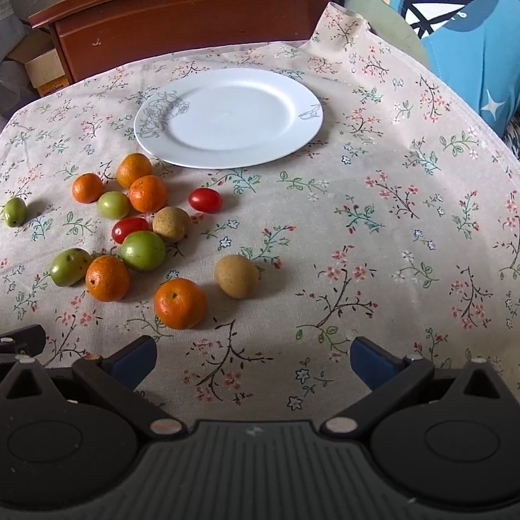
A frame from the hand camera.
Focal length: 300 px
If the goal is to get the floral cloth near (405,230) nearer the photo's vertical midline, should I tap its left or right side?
Right.
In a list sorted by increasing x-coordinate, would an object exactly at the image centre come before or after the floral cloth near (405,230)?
Before.
